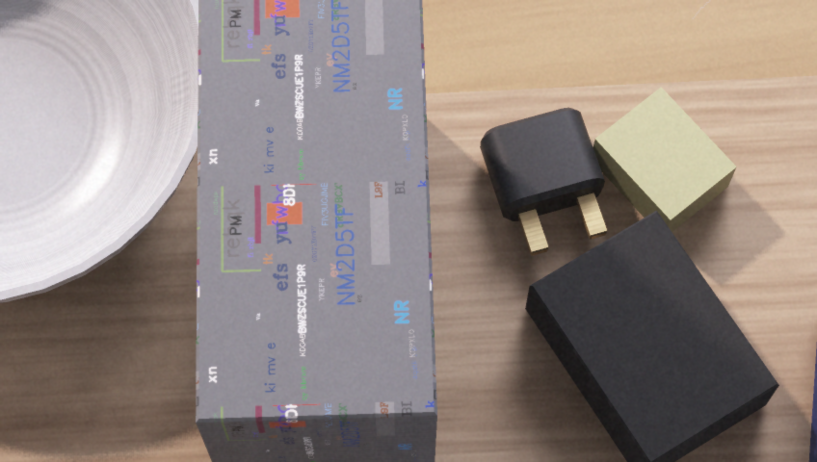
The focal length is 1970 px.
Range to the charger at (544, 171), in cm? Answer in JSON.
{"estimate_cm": 70.4}
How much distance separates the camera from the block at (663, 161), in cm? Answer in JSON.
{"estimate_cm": 70.5}
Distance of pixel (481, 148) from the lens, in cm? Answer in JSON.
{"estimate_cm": 71.9}
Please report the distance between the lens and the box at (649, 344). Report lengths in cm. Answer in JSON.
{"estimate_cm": 67.4}
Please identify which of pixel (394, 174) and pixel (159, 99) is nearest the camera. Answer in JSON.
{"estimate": "pixel (394, 174)"}
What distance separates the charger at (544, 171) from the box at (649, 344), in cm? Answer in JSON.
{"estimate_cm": 7.5}
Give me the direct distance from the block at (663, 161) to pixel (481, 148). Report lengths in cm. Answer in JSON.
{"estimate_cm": 6.6}
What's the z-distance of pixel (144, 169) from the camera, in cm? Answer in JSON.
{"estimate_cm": 71.0}
